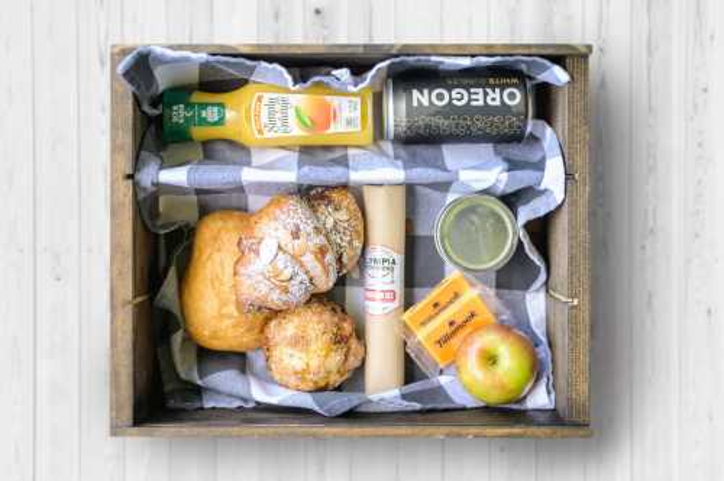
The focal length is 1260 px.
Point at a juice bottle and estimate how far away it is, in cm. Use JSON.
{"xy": [270, 116], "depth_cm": 105.8}
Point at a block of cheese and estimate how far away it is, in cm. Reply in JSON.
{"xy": [445, 322], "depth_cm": 109.8}
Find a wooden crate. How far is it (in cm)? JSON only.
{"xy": [558, 249], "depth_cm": 108.1}
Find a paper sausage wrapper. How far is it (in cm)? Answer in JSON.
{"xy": [384, 286], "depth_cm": 108.5}
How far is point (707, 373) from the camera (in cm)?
116.4
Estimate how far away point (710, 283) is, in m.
1.17
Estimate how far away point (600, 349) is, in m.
1.16
